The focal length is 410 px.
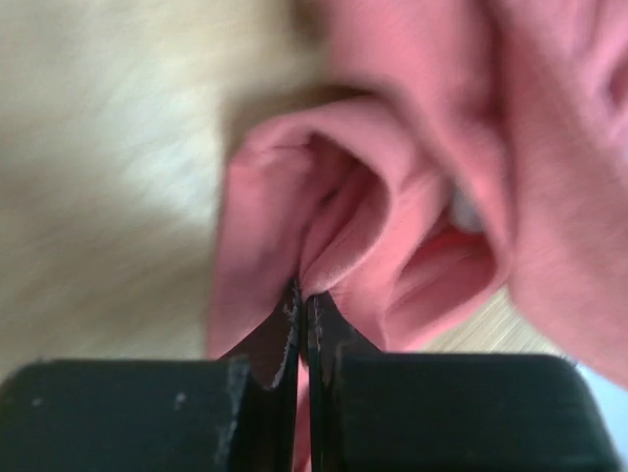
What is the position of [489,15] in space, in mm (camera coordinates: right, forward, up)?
(62, 143, 77)

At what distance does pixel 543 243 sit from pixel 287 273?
0.103m

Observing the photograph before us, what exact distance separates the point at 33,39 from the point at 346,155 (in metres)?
0.089

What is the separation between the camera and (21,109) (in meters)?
0.082

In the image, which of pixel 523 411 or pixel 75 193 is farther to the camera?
pixel 75 193

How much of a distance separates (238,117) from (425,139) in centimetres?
6.6

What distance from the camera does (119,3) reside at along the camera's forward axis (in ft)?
0.283

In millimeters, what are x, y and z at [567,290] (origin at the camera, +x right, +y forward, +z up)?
(104, 168, -22)

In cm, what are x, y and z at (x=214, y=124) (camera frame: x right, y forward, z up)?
(-2.6, 10.9, 2.9)

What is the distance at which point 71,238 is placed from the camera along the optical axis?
9.6cm

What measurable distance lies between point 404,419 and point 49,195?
91 millimetres

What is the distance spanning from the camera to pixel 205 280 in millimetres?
124

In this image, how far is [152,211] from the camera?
0.349 feet

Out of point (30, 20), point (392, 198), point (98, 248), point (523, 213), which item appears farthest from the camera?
point (523, 213)

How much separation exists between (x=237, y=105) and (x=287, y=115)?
0.046 feet

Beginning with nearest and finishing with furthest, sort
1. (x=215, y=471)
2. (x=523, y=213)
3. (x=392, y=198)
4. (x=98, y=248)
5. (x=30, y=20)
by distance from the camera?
(x=215, y=471) < (x=30, y=20) < (x=98, y=248) < (x=392, y=198) < (x=523, y=213)

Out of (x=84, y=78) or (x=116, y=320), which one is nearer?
(x=84, y=78)

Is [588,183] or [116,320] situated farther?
[588,183]

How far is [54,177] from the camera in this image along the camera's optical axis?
8.9 cm

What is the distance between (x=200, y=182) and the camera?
0.112m

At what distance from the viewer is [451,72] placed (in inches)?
5.56

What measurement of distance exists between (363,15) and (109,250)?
0.094 m

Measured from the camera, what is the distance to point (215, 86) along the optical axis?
106 mm
